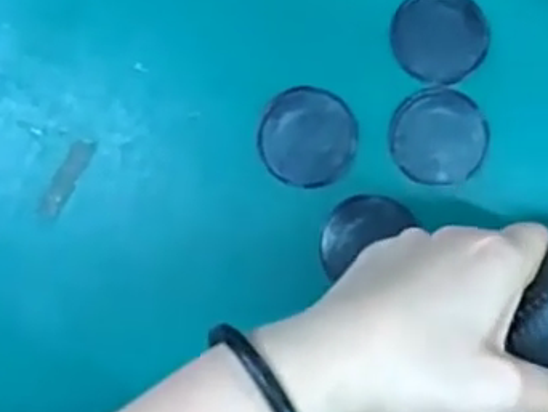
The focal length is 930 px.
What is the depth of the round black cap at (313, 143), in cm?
47.8
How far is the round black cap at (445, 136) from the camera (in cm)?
48.2
